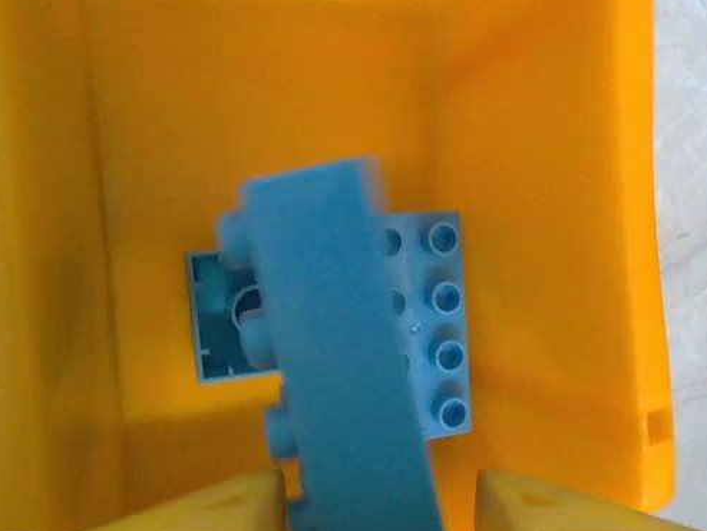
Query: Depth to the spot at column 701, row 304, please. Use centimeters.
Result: 21.1
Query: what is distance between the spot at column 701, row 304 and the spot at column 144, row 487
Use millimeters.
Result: 205
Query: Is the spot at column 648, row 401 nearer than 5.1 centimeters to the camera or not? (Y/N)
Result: N.
